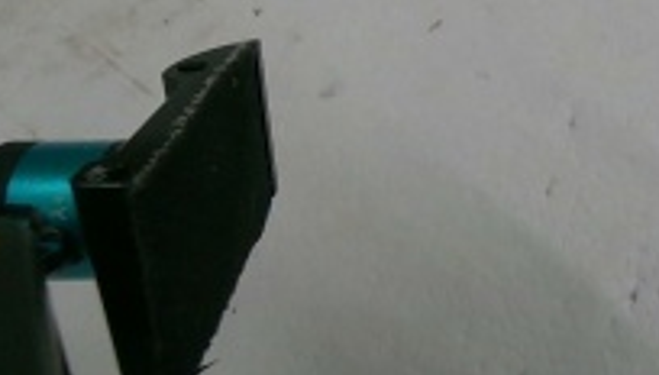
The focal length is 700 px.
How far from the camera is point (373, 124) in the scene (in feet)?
0.51

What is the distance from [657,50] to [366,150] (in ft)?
0.25

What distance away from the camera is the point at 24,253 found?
73 mm

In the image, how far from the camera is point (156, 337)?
0.262 ft

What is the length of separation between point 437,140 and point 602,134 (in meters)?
0.04

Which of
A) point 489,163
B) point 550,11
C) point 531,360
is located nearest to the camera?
point 531,360

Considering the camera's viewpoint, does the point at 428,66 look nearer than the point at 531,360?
No

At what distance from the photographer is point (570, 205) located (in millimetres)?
142

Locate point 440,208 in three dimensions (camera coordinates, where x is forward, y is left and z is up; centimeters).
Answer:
(14.5, -2.3, -0.4)

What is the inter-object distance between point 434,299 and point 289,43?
7.2cm

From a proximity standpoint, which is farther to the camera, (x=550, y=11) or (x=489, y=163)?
(x=550, y=11)

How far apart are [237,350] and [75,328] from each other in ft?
0.09

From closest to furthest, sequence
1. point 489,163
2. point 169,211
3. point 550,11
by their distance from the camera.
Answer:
point 169,211 → point 489,163 → point 550,11

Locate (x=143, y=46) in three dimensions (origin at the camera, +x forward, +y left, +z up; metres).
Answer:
(0.174, 0.043, 0.034)

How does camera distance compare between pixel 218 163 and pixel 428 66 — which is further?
pixel 428 66

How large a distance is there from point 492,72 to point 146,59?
8.1 centimetres

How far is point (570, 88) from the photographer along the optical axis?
15.7cm

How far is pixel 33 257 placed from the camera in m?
0.07

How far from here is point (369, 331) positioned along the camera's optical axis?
133 mm

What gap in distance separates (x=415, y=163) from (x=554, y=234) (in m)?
0.03

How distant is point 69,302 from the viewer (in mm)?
129

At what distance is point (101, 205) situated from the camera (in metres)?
0.07

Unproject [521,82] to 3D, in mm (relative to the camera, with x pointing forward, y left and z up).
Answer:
(159, -45, 25)
